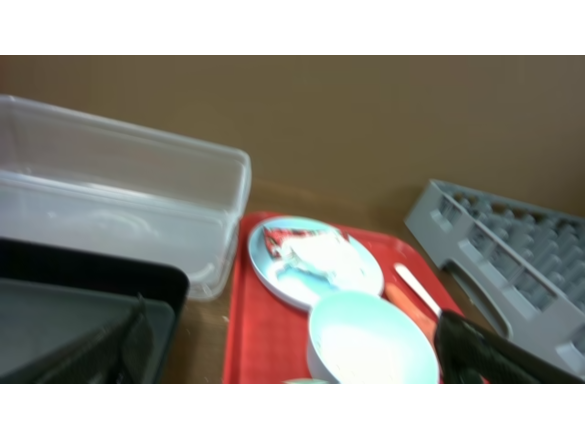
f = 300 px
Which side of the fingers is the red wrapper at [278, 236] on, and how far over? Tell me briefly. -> Close to 2.1 cm to the left.
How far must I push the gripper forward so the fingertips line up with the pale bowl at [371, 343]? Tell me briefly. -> Around 14.0 cm forward.
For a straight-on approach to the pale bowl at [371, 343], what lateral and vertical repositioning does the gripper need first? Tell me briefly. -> Roughly 7.8 cm to the right and 16.7 cm down.
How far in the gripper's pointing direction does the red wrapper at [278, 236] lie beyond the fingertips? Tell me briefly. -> Roughly 29.5 cm.
